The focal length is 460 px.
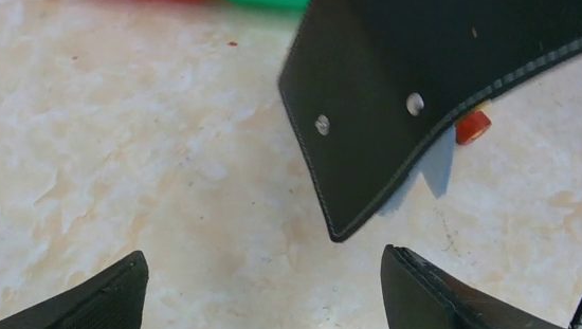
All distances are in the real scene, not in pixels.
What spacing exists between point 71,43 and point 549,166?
1.280ft

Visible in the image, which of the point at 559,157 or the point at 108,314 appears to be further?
the point at 559,157

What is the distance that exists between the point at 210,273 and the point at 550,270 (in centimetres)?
23.9

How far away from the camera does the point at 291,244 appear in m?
0.294

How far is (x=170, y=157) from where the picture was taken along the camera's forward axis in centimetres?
31.1

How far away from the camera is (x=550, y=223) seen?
13.71 inches

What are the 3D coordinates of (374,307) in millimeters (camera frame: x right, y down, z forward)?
(52, 89, 282)

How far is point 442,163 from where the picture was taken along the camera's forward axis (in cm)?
35.9

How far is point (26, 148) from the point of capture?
0.291 m

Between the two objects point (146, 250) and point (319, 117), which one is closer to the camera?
point (319, 117)

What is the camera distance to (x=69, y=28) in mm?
355

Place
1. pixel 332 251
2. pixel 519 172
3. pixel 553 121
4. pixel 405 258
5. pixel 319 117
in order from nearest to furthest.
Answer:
pixel 405 258 → pixel 319 117 → pixel 332 251 → pixel 519 172 → pixel 553 121

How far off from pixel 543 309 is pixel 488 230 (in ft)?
0.206

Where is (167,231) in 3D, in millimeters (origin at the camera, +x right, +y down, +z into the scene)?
(-77, 42, 281)

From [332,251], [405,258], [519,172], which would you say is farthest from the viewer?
[519,172]

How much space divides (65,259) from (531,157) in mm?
357

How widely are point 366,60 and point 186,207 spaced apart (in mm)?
161

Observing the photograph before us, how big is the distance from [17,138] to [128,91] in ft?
0.267

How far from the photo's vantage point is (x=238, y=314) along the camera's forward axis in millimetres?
262

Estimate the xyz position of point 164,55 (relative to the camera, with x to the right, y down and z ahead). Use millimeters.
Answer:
(-99, -84, 359)

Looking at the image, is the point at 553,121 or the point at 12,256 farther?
the point at 553,121

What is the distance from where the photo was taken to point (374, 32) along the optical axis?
183 millimetres

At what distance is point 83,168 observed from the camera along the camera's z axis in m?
0.292
